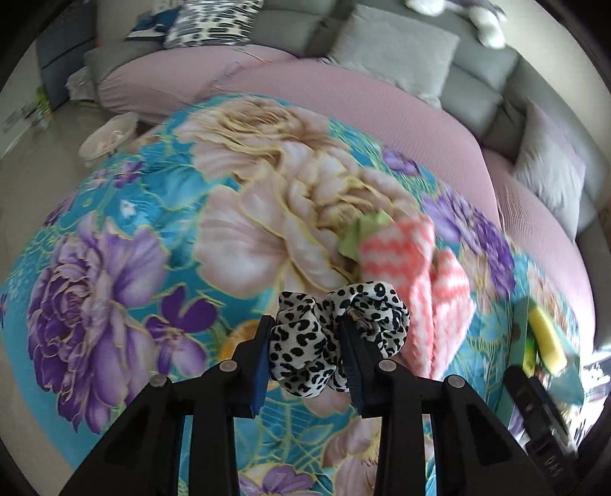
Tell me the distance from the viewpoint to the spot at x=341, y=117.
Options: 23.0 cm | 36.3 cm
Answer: 36.3 cm
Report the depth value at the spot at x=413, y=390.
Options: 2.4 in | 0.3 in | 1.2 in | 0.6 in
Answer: 2.4 in
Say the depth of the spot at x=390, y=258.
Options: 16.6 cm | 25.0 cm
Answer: 16.6 cm
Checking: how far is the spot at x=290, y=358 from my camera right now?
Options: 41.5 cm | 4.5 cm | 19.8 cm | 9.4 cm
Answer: 9.4 cm
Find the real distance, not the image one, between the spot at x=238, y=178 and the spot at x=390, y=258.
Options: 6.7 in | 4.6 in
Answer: 6.7 in
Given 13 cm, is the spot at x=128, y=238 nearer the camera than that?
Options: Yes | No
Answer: No
